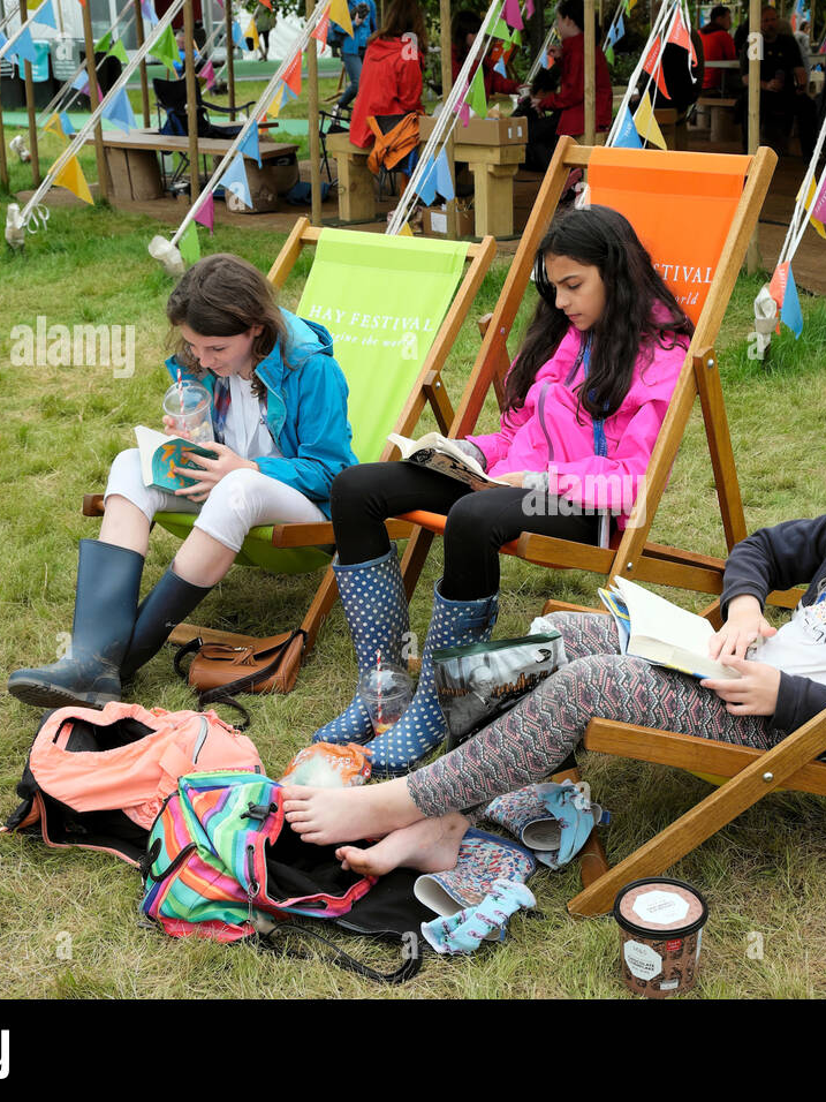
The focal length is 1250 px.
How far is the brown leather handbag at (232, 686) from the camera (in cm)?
332.6
